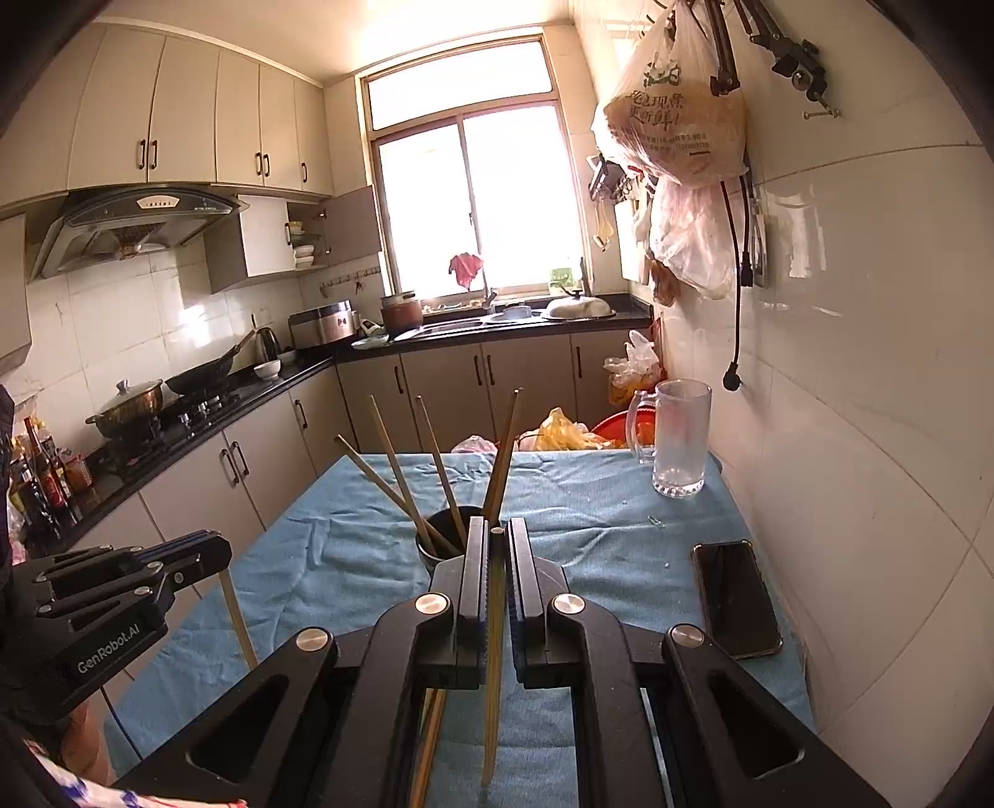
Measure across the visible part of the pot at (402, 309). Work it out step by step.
Real span: about 21.6 cm
Edges: (382, 318), (421, 308)
Span in pixels = sqrt((421 - 382)^2 + (318 - 308)^2) = 40 px
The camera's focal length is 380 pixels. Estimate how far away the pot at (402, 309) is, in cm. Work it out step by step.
Depth = focal length * real span / span in pixels = 380 * 21.6 / 40 = 205.2 cm
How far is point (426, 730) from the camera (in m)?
0.245
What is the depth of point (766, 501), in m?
0.537
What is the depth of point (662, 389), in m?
0.496
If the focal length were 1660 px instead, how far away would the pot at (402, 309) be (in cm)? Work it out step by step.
Depth = focal length * real span / span in pixels = 1660 * 21.6 / 40 = 896.4 cm
